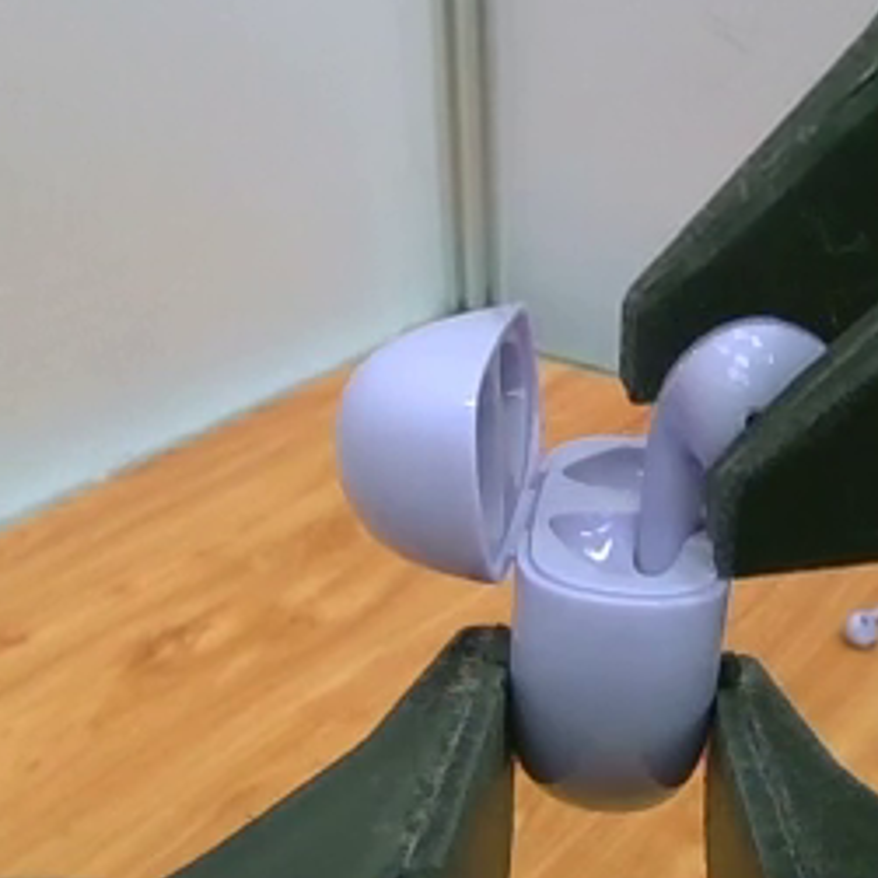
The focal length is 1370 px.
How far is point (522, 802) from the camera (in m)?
0.509
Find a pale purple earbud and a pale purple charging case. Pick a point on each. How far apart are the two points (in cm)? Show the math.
Pale purple earbud: pixel (739, 365), depth ≈ 12.3 cm
Pale purple charging case: pixel (613, 648), depth ≈ 12.0 cm
Offset across the image ≈ 2.8 cm
Depth offset = 12.3 - 12.0 = 0.3 cm
Total distance = √(offset across the image² + depth offset²) = √(2.8² + 0.3²) = 2.8 cm
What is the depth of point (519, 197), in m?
0.971
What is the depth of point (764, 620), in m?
0.621
